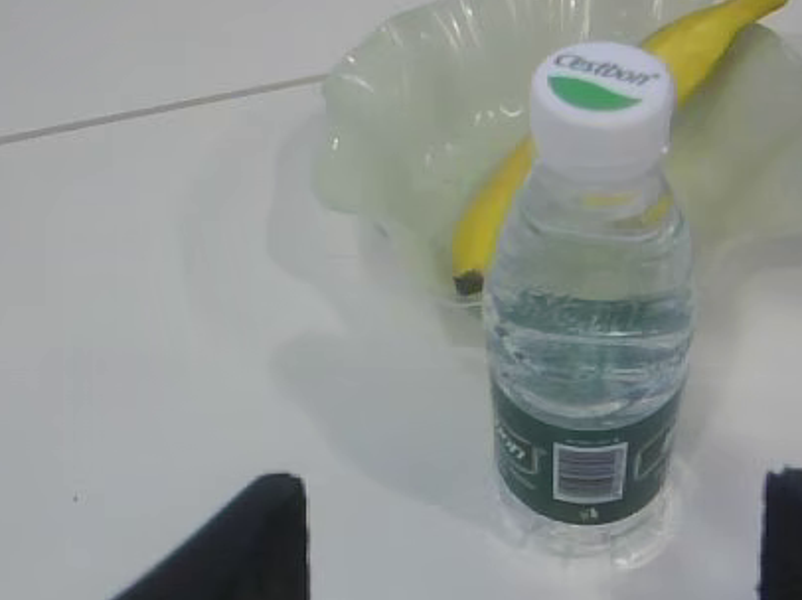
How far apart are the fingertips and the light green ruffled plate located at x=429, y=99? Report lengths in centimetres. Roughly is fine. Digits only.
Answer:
36
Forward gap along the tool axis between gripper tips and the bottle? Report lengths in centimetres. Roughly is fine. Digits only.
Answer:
12
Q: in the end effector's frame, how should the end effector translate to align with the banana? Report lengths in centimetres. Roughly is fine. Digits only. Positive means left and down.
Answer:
[-8, -2]
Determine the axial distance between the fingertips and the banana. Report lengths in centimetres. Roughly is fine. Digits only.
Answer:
34
